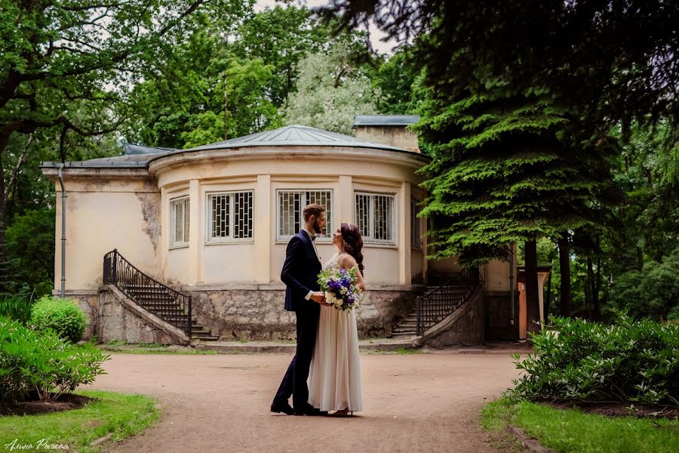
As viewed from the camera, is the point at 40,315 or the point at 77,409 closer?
the point at 77,409

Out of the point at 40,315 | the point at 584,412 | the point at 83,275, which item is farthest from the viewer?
the point at 83,275

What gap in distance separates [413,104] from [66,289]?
21.2m

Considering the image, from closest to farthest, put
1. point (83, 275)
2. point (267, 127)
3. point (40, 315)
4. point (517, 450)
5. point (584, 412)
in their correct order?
point (517, 450) → point (584, 412) → point (40, 315) → point (83, 275) → point (267, 127)

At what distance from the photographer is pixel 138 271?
2222 centimetres

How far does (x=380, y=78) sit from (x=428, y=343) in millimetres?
25155

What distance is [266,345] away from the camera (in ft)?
63.7

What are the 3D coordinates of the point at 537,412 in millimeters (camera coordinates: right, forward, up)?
(1925, 8164, -1808)

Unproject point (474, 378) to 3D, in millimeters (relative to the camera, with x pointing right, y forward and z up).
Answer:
(2097, 13078, -2367)

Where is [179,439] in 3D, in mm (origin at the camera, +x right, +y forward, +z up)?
(-1368, 7199, -1827)

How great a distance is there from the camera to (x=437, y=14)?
6488 millimetres

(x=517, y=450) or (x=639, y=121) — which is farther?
(x=639, y=121)

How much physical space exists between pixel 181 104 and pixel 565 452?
27.3 meters

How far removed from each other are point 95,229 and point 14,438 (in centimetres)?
1805

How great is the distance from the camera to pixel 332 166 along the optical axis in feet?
69.8

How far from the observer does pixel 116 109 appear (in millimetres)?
31516

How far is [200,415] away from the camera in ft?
28.2

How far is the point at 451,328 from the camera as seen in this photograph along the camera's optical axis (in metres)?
20.8

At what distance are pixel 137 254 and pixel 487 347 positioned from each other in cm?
1012

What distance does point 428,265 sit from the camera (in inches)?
983

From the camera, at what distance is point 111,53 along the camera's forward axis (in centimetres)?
2675

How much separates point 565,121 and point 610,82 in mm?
12568

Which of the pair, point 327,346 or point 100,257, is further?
point 100,257
